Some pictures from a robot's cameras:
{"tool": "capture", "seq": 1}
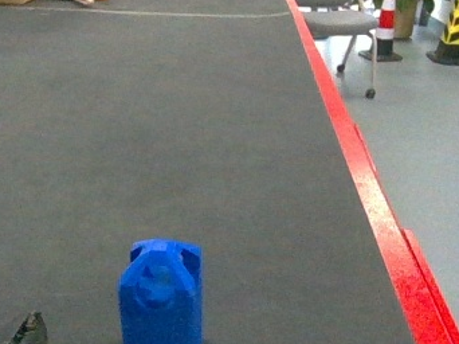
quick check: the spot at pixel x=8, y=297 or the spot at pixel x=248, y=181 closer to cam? The spot at pixel x=8, y=297, by the look of it.
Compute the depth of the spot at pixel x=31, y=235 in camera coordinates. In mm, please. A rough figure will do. Approximately 500 mm.
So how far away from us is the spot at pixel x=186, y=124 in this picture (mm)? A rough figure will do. 770 mm, roughly.
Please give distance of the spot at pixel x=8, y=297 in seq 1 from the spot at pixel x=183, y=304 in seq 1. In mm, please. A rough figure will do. Best guess: 185 mm.
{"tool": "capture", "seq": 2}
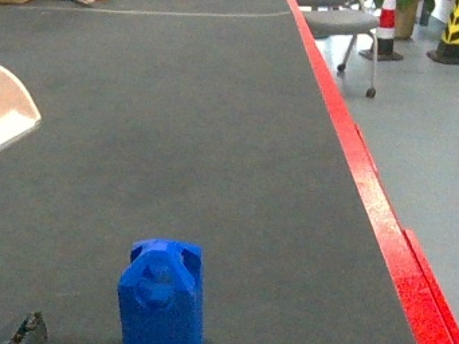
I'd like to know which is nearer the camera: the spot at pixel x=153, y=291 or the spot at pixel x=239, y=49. It looks like the spot at pixel x=153, y=291 is nearer.
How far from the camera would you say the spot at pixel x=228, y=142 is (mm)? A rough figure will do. 720 mm or so.
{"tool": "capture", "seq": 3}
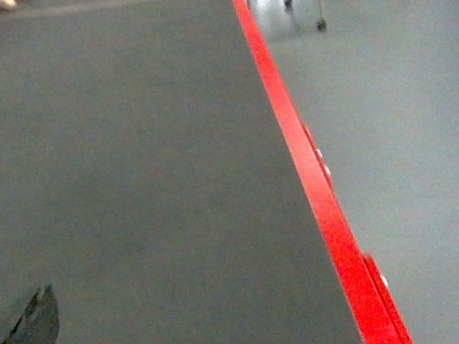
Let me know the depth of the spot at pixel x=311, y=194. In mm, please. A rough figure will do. Estimated at 633 mm.
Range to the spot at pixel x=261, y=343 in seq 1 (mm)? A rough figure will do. Maybe 383 mm.
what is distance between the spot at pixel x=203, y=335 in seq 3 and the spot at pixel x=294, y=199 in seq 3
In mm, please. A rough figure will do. It's about 218 mm.
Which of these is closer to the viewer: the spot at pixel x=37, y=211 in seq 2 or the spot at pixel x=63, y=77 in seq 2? The spot at pixel x=37, y=211 in seq 2 is in front.
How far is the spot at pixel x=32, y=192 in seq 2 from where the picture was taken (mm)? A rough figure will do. Depth: 575 mm.
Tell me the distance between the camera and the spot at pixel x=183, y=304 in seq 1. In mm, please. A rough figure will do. The spot at pixel x=183, y=304 in seq 1 sits about 312 mm away.
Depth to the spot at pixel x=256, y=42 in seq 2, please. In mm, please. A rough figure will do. Roughly 1181 mm from the viewpoint.
